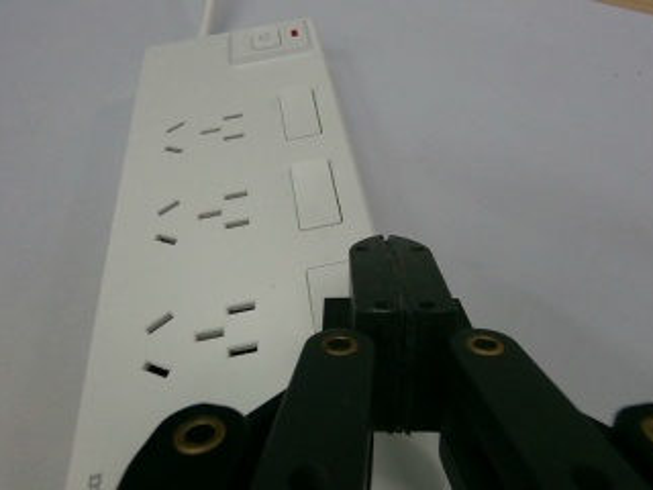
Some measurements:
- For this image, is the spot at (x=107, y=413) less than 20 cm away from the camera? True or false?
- true
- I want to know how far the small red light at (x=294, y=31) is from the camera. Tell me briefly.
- It's 20.7 cm away.
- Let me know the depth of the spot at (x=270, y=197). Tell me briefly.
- Its depth is about 14.8 cm.
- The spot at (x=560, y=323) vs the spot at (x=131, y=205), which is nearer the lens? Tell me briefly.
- The spot at (x=560, y=323) is nearer the lens.
